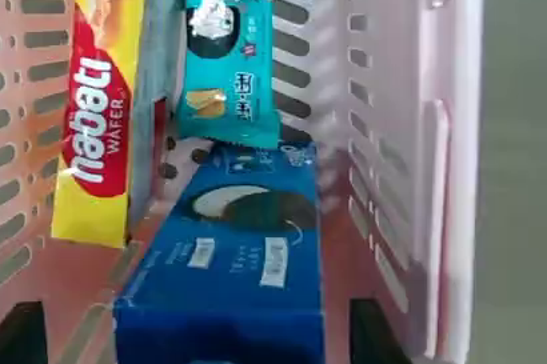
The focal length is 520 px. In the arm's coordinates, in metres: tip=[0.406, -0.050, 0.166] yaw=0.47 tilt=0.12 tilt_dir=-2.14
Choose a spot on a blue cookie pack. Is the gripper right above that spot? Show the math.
Blue cookie pack: pixel (230, 295)
Spot straight below the gripper: (203, 303)
Offset right in the picture: about 0.009 m
Offset up in the picture: about 0.008 m
Picture right, in the arm's axes = (cos(yaw), sin(yaw)) = (cos(0.47), sin(0.47)) = (0.892, 0.453)
Picture up, in the arm's axes = (-sin(yaw), cos(yaw)) = (-0.453, 0.892)
Move = offset right * picture right + offset up * picture up = 0.009 * (0.892, 0.453) + 0.008 * (-0.453, 0.892) = (0.004, 0.011) m
Target = tip + move = (0.406, -0.050) + (0.004, 0.011) = (0.410, -0.039) m
Distance to move = sqrt(0.004^2 + 0.011^2) = 0.012 m
Lined up (within 0.02 m)? 0.012 < 0.02, so yes
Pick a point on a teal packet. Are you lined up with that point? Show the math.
Teal packet: pixel (230, 40)
Spot straight below the gripper: (203, 303)
Offset right in the picture: about -0.005 m (measured parallel to the ground, though from here the point appears right of the landing spot)
Offset up in the picture: about 0.076 m
Picture right, in the arm's axes = (cos(yaw), sin(yaw)) = (cos(0.47), sin(0.47)) = (0.892, 0.453)
Picture up, in the arm's axes = (-sin(yaw), cos(yaw)) = (-0.453, 0.892)
Move = offset right * picture right + offset up * picture up = -0.005 * (0.892, 0.453) + 0.076 * (-0.453, 0.892) = (-0.039, 0.066) m
Target = tip + move = (0.406, -0.050) + (-0.039, 0.066) = (0.367, 0.016) m
Distance to move = sqrt((-0.039)^2 + 0.066^2) = 0.077 m
Lined up (within 0.02 m)? 0.077 >= 0.02, so no
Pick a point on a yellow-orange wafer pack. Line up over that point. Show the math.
Yellow-orange wafer pack: pixel (111, 67)
Spot straight below the gripper: (203, 303)
Offset right in the picture: about -0.047 m
Offset up in the picture: about 0.066 m
Picture right, in the arm's axes = (cos(yaw), sin(yaw)) = (cos(0.47), sin(0.47)) = (0.892, 0.453)
Picture up, in the arm's axes = (-sin(yaw), cos(yaw)) = (-0.453, 0.892)
Move = offset right * picture right + offset up * picture up = -0.047 * (0.892, 0.453) + 0.066 * (-0.453, 0.892) = (-0.072, 0.038) m
Target = tip + move = (0.406, -0.050) + (-0.072, 0.038) = (0.334, -0.012) m
Distance to move = sqrt((-0.072)^2 + 0.038^2) = 0.081 m
Lined up before moving (within 0.02 m)? 0.081 >= 0.02, so no
